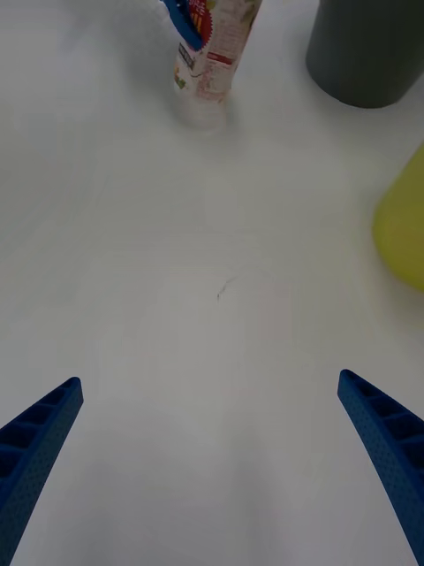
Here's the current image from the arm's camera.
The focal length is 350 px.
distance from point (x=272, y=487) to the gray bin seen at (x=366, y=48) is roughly 47.3 cm
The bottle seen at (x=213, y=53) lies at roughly 32.3 cm from the camera.
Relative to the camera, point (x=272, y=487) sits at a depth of 27.6 cm.
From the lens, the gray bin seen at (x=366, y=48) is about 39.8 cm away.
